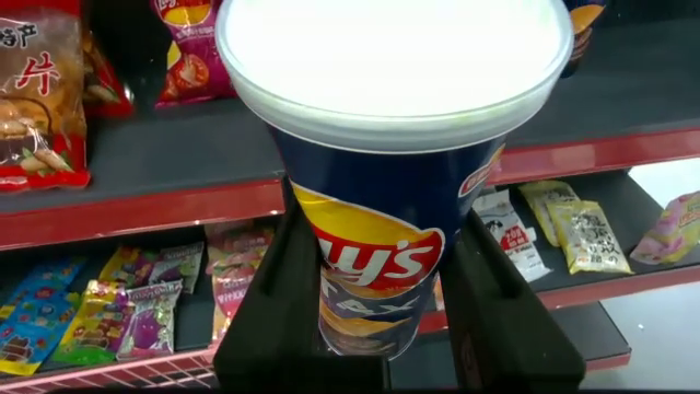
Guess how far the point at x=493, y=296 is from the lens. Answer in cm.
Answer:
~7.5cm
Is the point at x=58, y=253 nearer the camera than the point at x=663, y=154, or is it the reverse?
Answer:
The point at x=663, y=154
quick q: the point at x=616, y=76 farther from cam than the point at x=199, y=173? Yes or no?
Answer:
Yes
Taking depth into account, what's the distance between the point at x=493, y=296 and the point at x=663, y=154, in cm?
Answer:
~50.0cm
